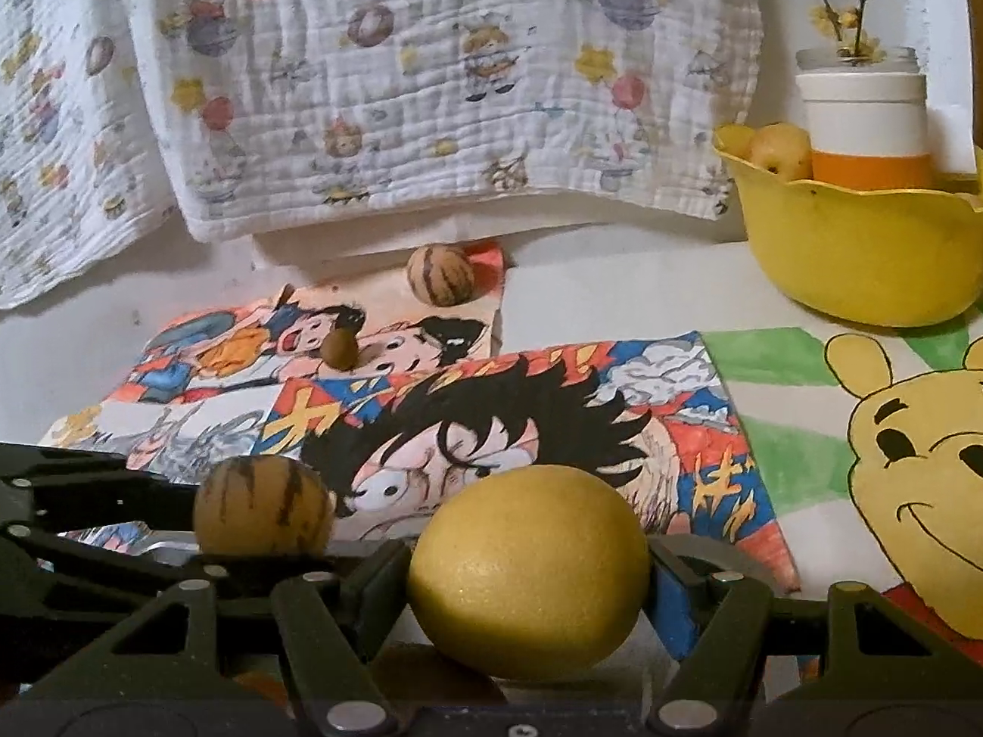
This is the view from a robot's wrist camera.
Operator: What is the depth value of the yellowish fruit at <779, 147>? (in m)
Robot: 0.306 m
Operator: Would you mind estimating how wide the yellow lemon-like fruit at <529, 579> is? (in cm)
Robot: 5.4 cm
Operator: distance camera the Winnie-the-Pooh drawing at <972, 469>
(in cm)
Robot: 19.6 cm
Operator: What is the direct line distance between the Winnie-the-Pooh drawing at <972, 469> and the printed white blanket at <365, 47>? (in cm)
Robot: 45.5 cm
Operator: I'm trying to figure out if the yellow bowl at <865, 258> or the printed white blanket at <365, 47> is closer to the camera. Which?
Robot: the yellow bowl
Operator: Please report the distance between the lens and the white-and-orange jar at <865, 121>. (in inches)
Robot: 9.3 in
